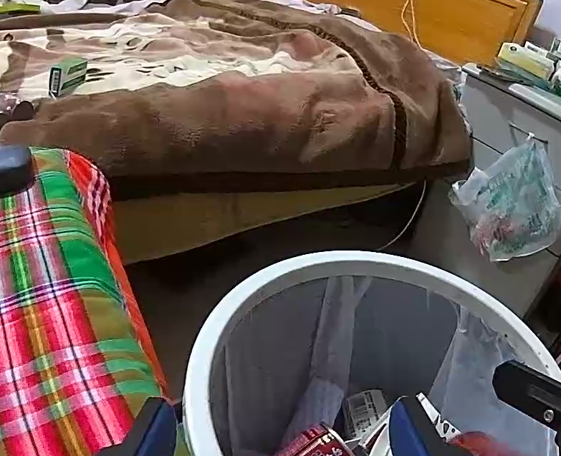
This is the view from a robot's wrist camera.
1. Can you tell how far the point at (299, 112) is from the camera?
0.77 m
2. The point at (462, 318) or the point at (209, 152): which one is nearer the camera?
the point at (462, 318)
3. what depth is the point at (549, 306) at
0.95 m
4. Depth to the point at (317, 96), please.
0.82 m
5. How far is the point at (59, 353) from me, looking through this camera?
0.20 m
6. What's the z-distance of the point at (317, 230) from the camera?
1.07 m
